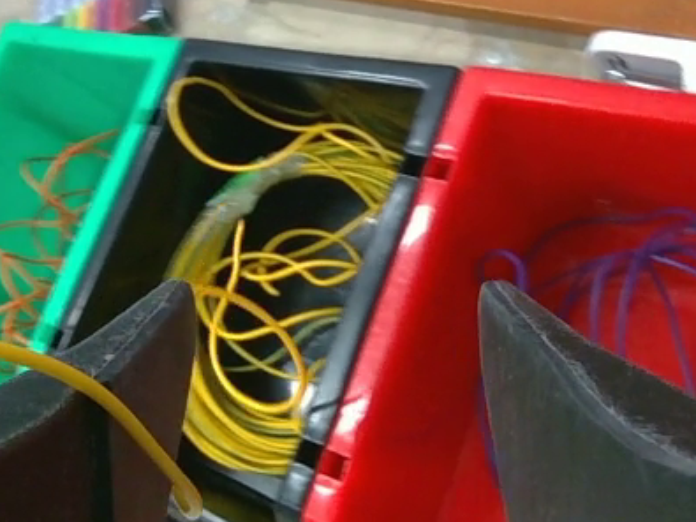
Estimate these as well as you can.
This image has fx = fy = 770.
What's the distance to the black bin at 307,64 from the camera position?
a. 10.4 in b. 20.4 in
a.

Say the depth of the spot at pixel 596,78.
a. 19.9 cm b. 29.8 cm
b.

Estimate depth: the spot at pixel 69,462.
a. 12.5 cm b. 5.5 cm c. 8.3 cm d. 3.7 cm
c.

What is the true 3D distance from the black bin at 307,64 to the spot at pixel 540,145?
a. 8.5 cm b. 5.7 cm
a.

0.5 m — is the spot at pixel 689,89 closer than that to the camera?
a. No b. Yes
b.

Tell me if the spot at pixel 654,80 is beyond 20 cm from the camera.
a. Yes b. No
a.

